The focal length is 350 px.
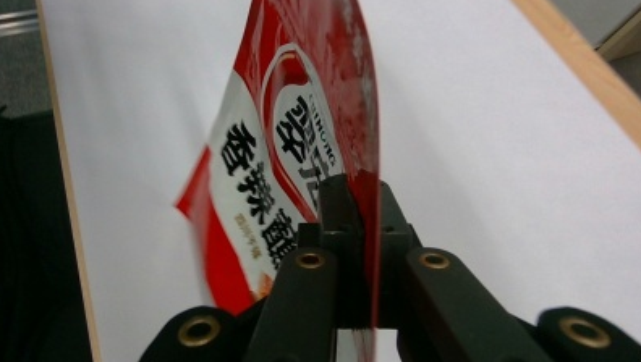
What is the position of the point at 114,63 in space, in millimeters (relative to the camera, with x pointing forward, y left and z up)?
(312, 185, 105)

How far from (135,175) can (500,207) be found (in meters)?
0.30

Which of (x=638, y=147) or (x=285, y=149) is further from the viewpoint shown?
(x=638, y=147)

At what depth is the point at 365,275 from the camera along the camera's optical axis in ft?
0.27

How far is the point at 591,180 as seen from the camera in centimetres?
32.4

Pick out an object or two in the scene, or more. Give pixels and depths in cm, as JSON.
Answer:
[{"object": "pouch", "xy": [301, 133], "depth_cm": 14.1}]

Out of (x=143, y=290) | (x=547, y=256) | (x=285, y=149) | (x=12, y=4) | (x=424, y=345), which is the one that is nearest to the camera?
(x=424, y=345)

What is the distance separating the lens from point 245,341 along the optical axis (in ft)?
0.20

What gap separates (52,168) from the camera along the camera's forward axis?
383 mm

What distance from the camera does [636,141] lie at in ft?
1.25

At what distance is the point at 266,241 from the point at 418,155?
6.87 inches

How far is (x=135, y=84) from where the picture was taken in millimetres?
305

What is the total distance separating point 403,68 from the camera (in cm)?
35.6

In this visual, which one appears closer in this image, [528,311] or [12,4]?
[528,311]

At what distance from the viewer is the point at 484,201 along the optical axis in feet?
0.98

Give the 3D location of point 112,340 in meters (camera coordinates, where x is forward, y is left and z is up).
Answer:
(0.218, 0.130, -0.100)

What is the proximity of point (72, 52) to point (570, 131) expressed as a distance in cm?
47.7

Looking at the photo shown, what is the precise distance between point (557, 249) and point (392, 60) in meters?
0.23
